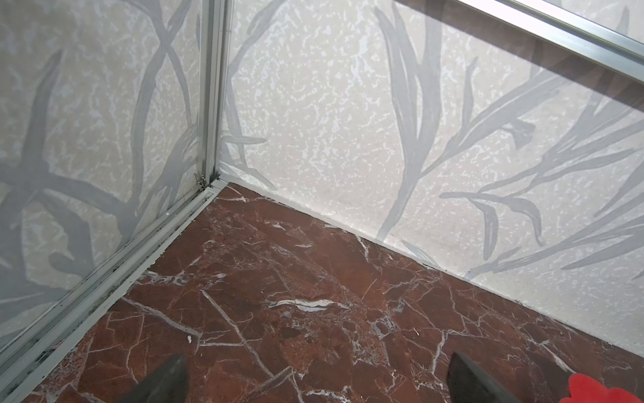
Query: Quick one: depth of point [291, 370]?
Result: 31.6 cm
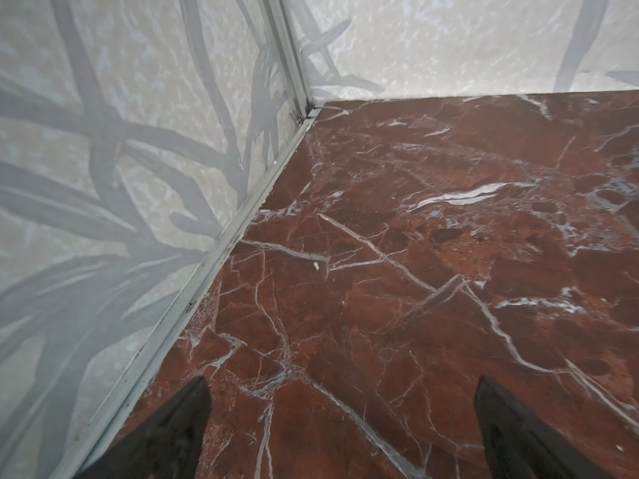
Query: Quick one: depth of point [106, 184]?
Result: 26.5 cm
